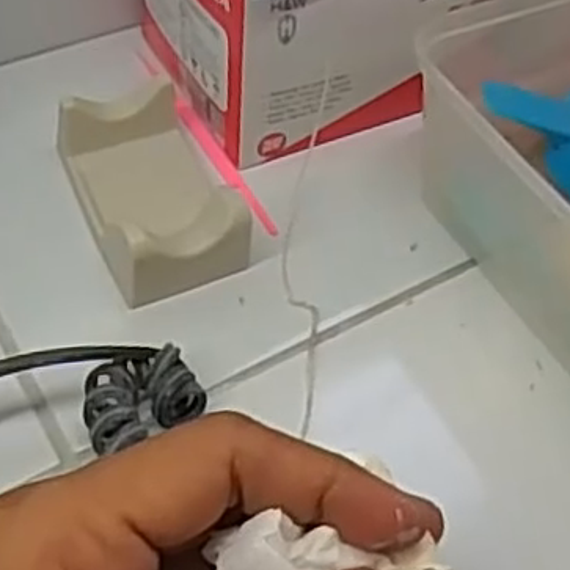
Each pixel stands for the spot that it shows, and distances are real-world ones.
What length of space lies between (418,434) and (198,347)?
0.259 feet

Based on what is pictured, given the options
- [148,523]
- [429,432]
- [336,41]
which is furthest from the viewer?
[336,41]

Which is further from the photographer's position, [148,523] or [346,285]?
[346,285]

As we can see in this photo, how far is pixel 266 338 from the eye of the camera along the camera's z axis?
345 mm

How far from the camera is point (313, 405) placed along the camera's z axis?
33.2 centimetres

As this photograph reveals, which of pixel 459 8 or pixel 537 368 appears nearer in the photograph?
pixel 537 368

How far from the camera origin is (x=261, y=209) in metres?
0.384

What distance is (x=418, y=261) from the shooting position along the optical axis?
37.2 cm

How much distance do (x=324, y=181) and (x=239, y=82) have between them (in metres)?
0.053

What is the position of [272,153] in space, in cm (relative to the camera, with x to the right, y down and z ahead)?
(-0.5, -5.3, 39.5)

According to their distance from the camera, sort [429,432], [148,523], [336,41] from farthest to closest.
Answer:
1. [336,41]
2. [429,432]
3. [148,523]

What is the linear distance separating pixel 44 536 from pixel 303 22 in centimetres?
21.3

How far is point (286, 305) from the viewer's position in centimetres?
35.6

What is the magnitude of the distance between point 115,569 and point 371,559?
0.060 meters

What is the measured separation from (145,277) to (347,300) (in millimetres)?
74

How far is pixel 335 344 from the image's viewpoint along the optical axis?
0.346 metres

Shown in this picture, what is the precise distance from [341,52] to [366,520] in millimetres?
201

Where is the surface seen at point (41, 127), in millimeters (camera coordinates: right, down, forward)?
(-101, -65, 408)

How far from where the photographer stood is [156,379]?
317 millimetres

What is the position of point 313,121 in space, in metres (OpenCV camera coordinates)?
(0.011, -0.066, 0.391)

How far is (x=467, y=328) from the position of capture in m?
0.353

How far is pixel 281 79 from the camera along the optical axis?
36.8 cm

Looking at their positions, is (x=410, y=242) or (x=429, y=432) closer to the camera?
(x=429, y=432)
